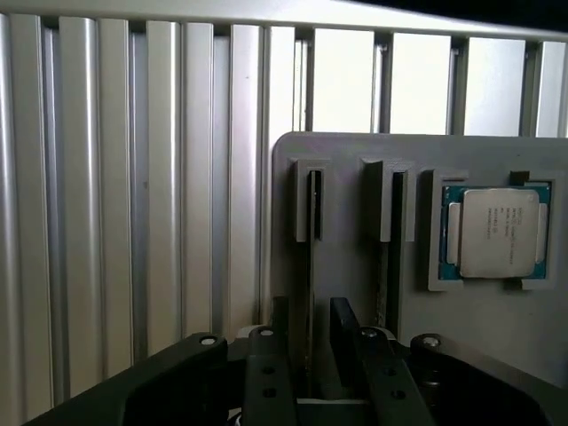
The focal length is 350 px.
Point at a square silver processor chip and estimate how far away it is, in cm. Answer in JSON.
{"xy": [500, 219], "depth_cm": 16.2}
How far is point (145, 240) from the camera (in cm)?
17.8
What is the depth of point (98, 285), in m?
0.178
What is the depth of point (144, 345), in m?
0.182
